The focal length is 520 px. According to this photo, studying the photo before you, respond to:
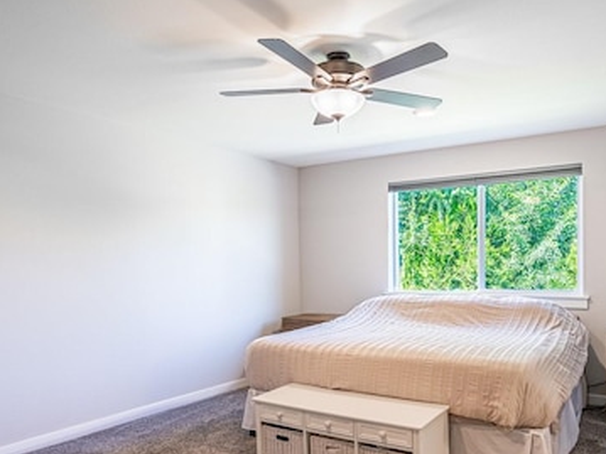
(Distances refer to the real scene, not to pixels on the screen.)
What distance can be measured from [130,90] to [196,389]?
2.54 m

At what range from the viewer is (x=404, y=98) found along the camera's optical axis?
278 centimetres

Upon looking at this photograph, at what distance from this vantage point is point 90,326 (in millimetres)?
3728

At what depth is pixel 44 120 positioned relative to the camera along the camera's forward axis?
359 cm

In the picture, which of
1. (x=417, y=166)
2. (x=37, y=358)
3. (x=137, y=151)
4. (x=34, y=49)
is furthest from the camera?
(x=417, y=166)

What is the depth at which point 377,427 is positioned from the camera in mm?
2496

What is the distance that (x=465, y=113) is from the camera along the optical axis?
3.80 meters

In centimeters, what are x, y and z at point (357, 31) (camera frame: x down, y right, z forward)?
(-90, 25, 244)

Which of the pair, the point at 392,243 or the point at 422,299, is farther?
the point at 392,243

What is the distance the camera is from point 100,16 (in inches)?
92.7

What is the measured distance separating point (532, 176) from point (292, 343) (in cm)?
265

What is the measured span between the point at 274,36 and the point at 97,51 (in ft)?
3.10

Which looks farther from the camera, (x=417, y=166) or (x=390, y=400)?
(x=417, y=166)

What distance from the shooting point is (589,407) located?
3.86 metres

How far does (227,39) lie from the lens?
8.39 feet

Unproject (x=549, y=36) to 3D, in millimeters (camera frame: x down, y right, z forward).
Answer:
(-914, 1193, 2516)

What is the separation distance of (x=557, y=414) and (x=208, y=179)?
3354mm

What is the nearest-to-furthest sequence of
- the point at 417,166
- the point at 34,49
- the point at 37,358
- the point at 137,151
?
the point at 34,49
the point at 37,358
the point at 137,151
the point at 417,166

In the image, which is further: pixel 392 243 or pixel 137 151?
pixel 392 243

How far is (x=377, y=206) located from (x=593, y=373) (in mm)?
2450

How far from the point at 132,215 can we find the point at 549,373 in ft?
10.3

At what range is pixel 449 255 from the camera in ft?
16.2

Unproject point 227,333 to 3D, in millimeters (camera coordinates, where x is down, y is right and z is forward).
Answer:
(1006, -706, 4804)
